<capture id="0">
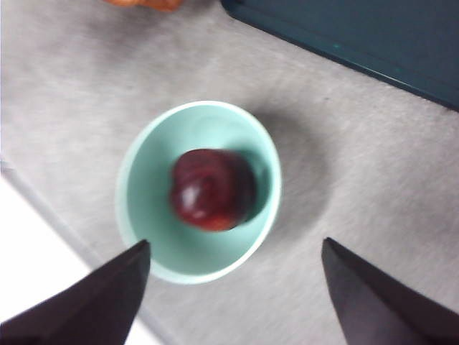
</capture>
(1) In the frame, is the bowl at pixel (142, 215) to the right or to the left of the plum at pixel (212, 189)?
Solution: left
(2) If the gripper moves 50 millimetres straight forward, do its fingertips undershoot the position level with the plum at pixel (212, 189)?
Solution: yes
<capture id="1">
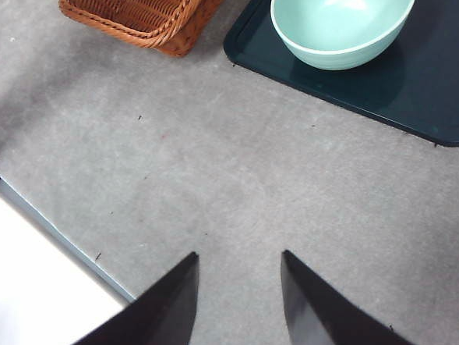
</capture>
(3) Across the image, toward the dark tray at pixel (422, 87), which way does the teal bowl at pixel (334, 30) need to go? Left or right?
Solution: right
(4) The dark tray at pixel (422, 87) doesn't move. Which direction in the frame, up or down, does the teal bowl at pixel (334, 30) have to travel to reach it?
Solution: down
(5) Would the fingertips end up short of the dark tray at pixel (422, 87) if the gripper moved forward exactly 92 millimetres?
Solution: yes
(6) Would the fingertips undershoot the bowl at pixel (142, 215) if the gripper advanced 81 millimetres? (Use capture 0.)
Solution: yes
